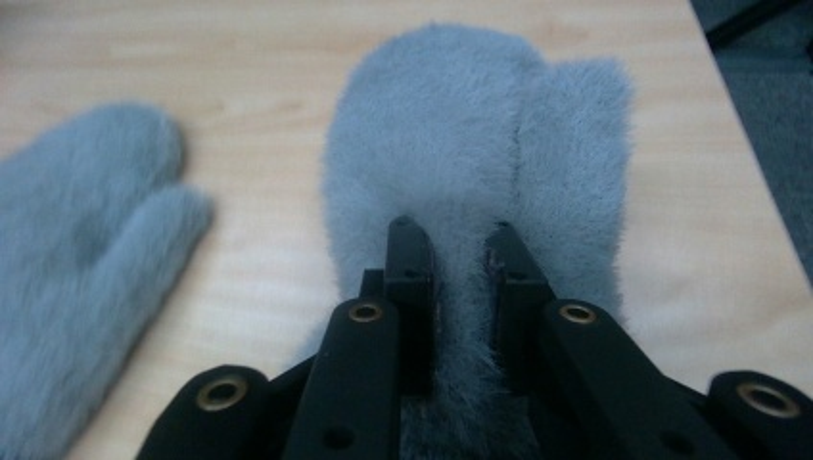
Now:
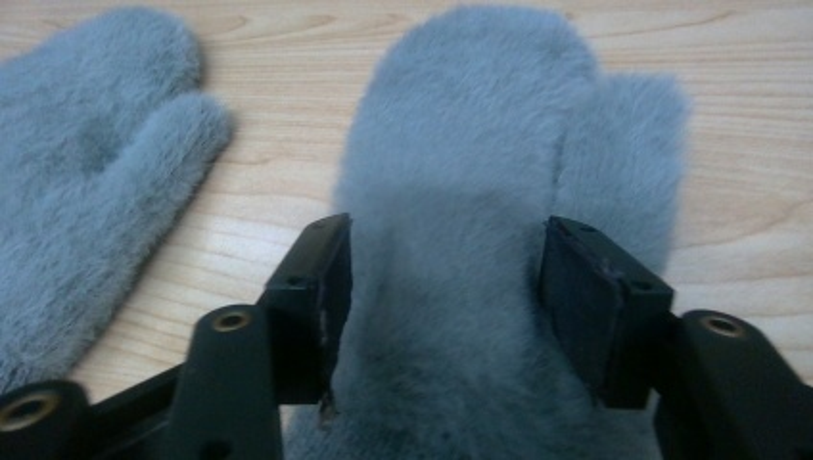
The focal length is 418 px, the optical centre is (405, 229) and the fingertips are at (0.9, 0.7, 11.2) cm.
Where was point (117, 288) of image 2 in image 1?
[108, 376]
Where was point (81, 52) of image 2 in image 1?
[73, 151]
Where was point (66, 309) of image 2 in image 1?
[63, 399]
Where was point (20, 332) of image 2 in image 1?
[22, 424]
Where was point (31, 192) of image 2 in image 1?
[31, 292]
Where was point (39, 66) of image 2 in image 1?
[35, 166]
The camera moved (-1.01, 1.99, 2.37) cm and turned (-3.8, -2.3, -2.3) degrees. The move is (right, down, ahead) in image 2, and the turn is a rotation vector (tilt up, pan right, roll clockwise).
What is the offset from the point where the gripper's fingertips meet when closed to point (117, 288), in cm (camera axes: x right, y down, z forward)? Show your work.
In image 1: (108, 376)
Lens distortion: small
Without the rotation = (108, 376) rotated by (3.8, 2.3, 2.3) degrees = (133, 331)
Disparity in y = 331 − 288 = 43 px
Pixels from centre = 331 − 229 = 102 px
Depth = (focal length × move down − pixels from centre × move ahead) / disparity = (418 × 1.99 − 102 × 2.37) / 43 = (831.82 − 241.74) / 43 = 590.08 / 43 = 13.7 cm
Right of the camera = (x − centre x) × depth / focal length = (117 − 405) × 13.7 / 418 = -9.4 cm
Down from the camera = (y − centre y) × depth / focal length = (288 − 229) × 13.7 / 418 = 1.9 cm
Offset = (right, down, depth) − fingertips = (-9.4, 1.9, 13.7) − (0.9, 0.7, 11.2) = (-10.3, 1.2, 2.5) cm
Is that point where the fingertips would close? no
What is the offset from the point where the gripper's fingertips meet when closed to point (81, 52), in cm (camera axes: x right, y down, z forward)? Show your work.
In image 1: (73, 151)
Lens distortion: small
Without the rotation = (73, 151) rotated by (3.8, 2.3, 2.3) degrees = (99, 112)
Disparity in y = 112 − 52 = 60 px
Pixels from centre = 112 − 229 = -117 px
Depth = (focal length × move down − pixels from centre × move ahead) / disparity = (418 × 1.99 − (-117) × 2.37) / 60 = (831.82 − (-277.29)) / 60 = 1109.11 / 60 = 18.5 cm
Right of the camera ≈ -14.5 cm
Down from the camera ≈ -7.9 cm
Offset = (right, down, depth) − fingertips = (-14.5, -7.9, 18.5) − (0.9, 0.7, 11.2) = (-15.4, -8.6, 7.3) cm
Is that point where the fingertips would close? no
